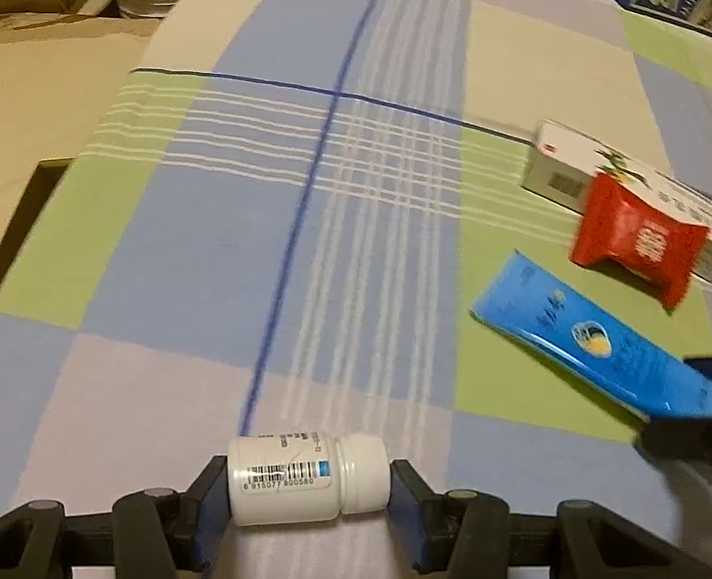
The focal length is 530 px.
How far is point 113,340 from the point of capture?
188mm

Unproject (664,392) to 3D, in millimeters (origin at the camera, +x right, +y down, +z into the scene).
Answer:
(125, 38, 185)

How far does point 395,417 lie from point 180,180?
14.7 cm

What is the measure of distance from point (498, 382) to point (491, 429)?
0.066 ft

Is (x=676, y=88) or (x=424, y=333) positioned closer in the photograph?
(x=424, y=333)

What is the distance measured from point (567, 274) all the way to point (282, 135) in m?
0.156

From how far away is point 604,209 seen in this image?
0.781 feet

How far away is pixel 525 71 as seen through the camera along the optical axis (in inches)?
12.94

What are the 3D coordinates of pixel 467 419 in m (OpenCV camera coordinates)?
(0.042, 0.047, 0.190)

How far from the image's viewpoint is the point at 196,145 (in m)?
0.252

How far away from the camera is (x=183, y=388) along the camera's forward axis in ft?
0.597

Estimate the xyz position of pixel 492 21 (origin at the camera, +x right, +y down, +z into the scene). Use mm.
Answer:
(107, -208, 363)

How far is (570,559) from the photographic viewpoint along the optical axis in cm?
7.4

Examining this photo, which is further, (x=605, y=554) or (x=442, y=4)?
(x=442, y=4)

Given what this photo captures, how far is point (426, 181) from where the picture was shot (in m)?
0.257

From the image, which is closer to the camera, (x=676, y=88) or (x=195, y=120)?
(x=195, y=120)

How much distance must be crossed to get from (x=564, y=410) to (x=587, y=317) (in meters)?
0.040

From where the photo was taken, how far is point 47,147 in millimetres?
611

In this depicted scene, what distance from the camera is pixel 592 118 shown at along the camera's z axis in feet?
1.022

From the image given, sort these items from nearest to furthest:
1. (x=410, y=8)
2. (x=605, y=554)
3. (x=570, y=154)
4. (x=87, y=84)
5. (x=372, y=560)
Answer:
(x=605, y=554) < (x=372, y=560) < (x=570, y=154) < (x=410, y=8) < (x=87, y=84)

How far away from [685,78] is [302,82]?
1.132 feet

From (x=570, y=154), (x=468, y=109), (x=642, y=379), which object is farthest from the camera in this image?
(x=468, y=109)

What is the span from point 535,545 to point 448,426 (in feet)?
0.313
